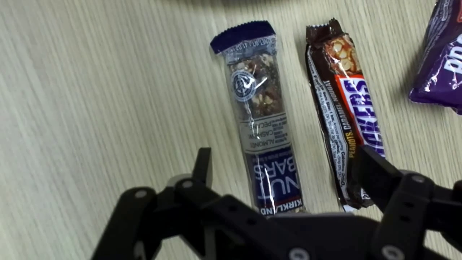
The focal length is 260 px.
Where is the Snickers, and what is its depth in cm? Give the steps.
Pixel: (346, 119)
Opposite edges: (319, 120), (373, 107)
Apparent span = sqrt((373 - 319)^2 + (120 - 107)^2) = 56 px
Physical span: about 3.7 cm
Depth = focal length * physical span / apparent span = 260 * 3.7 / 56 = 17.2 cm
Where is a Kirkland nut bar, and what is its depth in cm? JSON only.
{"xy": [265, 130], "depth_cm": 17.6}
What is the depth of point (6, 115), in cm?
17.7
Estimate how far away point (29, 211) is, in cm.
18.3
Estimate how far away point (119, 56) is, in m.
0.182
